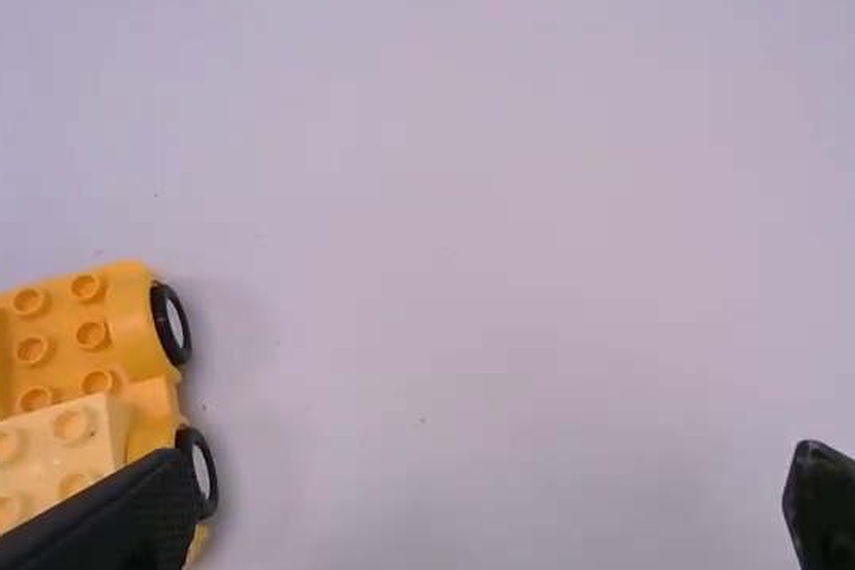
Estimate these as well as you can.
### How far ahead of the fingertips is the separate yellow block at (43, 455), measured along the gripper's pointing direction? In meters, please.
0.045

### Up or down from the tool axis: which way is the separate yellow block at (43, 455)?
down

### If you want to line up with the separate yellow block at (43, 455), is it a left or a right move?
left

